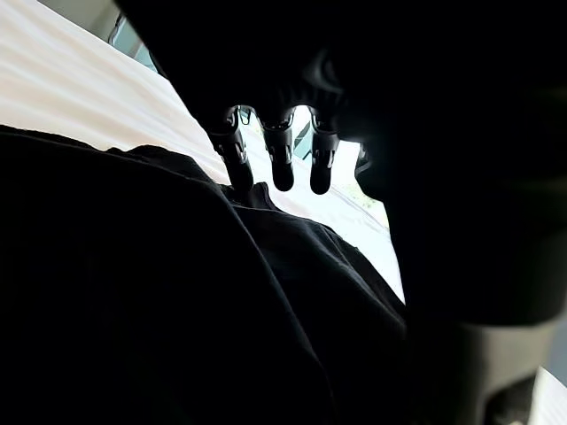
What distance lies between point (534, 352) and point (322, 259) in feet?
0.327

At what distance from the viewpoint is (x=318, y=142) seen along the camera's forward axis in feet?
0.496

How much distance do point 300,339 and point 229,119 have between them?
0.302ft

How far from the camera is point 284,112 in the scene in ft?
0.272

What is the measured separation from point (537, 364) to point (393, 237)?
50 millimetres

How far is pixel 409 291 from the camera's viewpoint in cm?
7.6

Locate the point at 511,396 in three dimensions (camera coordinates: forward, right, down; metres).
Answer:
(0.075, 0.062, 0.050)

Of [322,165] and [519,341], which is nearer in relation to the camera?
[519,341]

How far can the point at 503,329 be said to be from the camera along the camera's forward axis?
0.067 meters

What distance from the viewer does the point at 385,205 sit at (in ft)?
0.243

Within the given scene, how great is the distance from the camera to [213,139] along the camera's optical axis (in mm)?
123

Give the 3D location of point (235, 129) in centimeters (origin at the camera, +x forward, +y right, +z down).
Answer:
(11.6, -2.4, -4.0)

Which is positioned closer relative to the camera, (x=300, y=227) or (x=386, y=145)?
(x=386, y=145)

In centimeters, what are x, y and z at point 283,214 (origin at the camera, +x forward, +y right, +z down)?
(18.1, -0.5, -0.4)

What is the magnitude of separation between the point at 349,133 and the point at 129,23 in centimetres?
6.2

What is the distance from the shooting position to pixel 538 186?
0.175 feet

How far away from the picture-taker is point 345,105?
0.228 ft

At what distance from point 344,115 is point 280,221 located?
4.22 inches

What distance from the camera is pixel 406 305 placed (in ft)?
0.268
